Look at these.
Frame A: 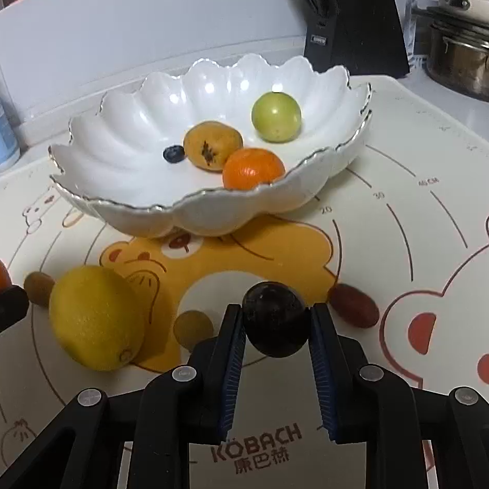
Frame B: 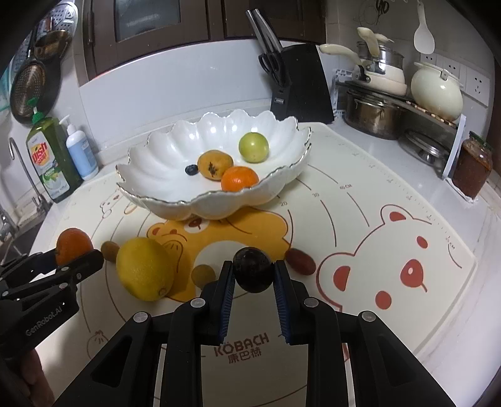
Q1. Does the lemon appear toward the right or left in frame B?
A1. left

